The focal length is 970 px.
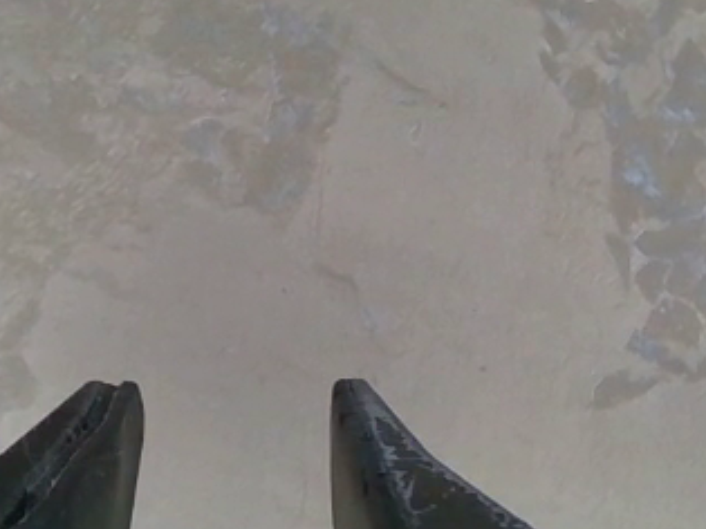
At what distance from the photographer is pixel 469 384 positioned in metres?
0.38

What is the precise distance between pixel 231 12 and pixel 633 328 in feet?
0.68

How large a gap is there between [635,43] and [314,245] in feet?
0.56

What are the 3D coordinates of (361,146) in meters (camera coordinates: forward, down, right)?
(0.363, -0.044, 0.002)

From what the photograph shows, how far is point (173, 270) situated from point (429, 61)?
0.13 metres

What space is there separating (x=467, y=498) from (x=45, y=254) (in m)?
0.24

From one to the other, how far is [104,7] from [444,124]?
0.446 feet

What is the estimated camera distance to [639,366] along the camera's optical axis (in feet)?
1.34

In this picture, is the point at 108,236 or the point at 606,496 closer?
the point at 108,236

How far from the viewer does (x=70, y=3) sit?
0.32m

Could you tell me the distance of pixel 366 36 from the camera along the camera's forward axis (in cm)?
36.5

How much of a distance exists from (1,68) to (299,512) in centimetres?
18.5

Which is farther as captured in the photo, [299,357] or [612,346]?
[612,346]

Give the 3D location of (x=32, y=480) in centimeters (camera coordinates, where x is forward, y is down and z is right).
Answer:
(9.7, 2.2, -3.3)

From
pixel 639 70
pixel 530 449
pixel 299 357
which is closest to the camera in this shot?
pixel 299 357

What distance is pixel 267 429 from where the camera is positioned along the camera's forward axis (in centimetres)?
34.4

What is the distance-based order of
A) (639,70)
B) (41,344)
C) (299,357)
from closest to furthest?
(41,344) → (299,357) → (639,70)

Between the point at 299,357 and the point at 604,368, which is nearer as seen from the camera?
the point at 299,357

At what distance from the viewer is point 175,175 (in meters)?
0.33

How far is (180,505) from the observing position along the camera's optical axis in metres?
0.33

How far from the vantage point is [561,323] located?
39.5 cm

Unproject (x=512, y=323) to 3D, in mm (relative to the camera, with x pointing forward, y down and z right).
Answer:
(386, 23, 61)

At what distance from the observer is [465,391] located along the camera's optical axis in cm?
37.7
